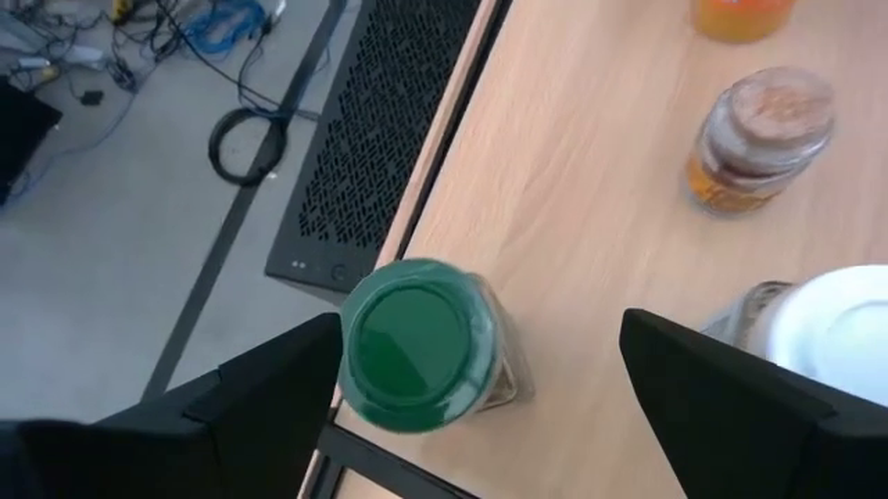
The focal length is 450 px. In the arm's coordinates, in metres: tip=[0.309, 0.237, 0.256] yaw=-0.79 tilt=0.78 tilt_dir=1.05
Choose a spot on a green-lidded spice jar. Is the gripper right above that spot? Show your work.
Green-lidded spice jar: at (433, 361)
Where the gripper would land: (489, 332)
Error right in the image: about -0.013 m
Error up in the image: about -0.006 m
Image right, in the arm's axes = (cos(yaw), sin(yaw)) = (cos(-0.79), sin(-0.79)) = (0.704, -0.710)
Image up, in the arm's axes = (-sin(yaw), cos(yaw)) = (0.710, 0.704)
Move = error right * image right + error up * image up = -0.013 * (0.704, -0.710) + (-0.006) * (0.710, 0.704) = (-0.013, 0.005) m
Goal = tip + move = (0.309, 0.237) + (-0.013, 0.005) = (0.296, 0.242) m
Length of the move = sqrt((-0.013)^2 + 0.005^2) = 0.014 m
Lined up (within 0.02 m)? 0.014 < 0.02, so yes
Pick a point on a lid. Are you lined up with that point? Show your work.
Lid: at (827, 338)
Where the gripper would land: (489, 332)
Error right in the image: about 0.069 m
Error up in the image: about -0.005 m
Image right, in the arm's axes = (cos(yaw), sin(yaw)) = (cos(-0.79), sin(-0.79)) = (0.704, -0.710)
Image up, in the arm's axes = (-sin(yaw), cos(yaw)) = (0.710, 0.704)
Move = error right * image right + error up * image up = 0.069 * (0.704, -0.710) + (-0.005) * (0.710, 0.704) = (0.045, -0.053) m
Goal = tip + move = (0.309, 0.237) + (0.045, -0.053) = (0.354, 0.184) m
Length of the move = sqrt(0.045^2 + (-0.053)^2) = 0.070 m
Lined up (within 0.02 m)? 0.070 >= 0.02, so no
